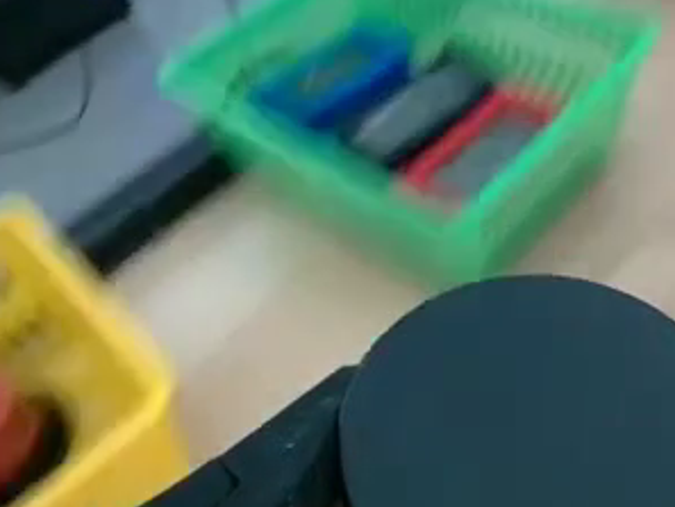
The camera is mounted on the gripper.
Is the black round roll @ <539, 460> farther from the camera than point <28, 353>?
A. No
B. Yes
A.
